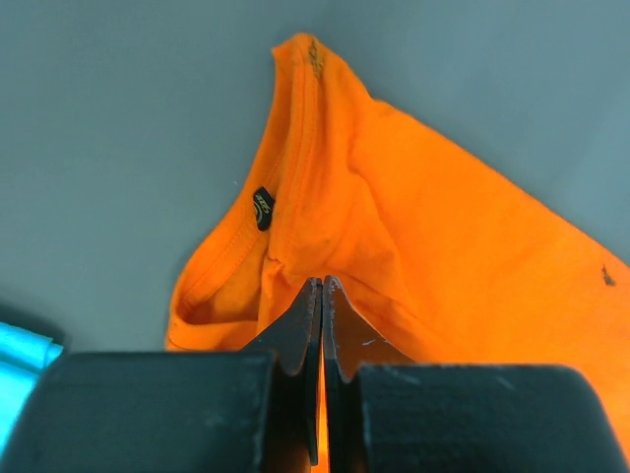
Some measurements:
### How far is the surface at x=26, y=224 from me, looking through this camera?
I'd say 19.8 cm.

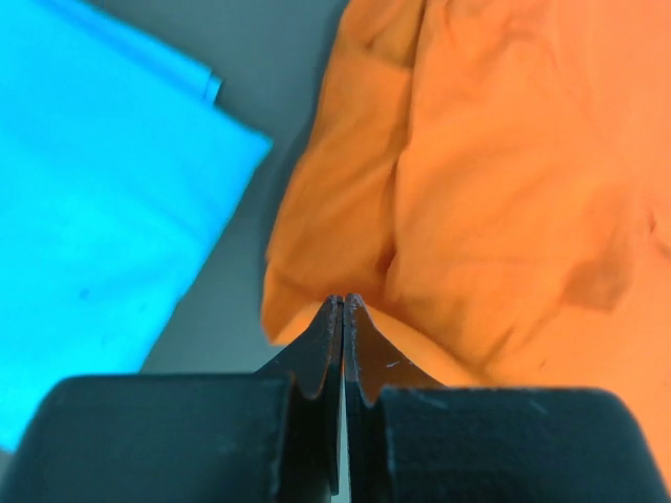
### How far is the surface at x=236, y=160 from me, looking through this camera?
I'd say 21.6 cm.

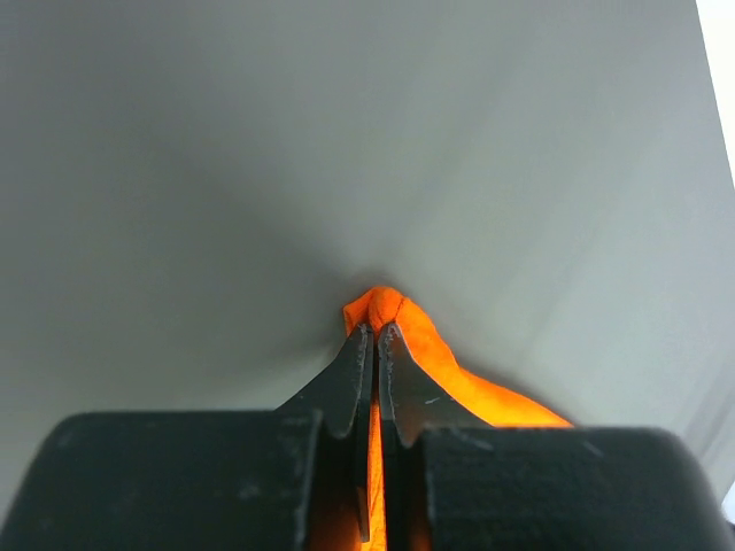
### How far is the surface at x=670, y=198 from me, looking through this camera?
I'd say 25.7 cm.

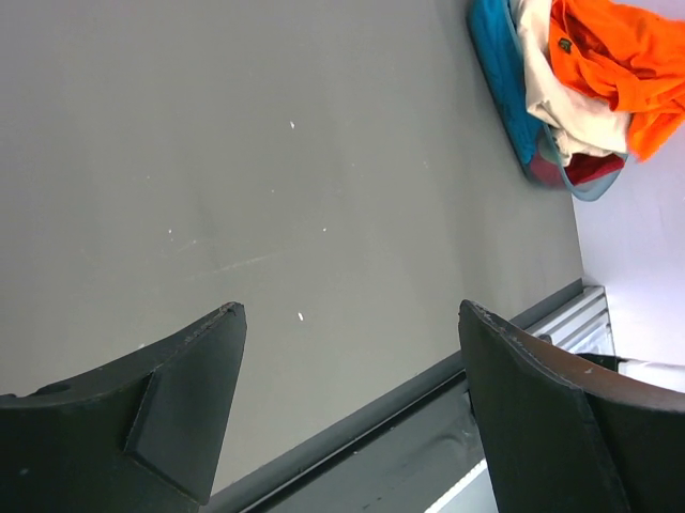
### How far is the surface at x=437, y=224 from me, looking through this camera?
I'd say 52.1 cm.

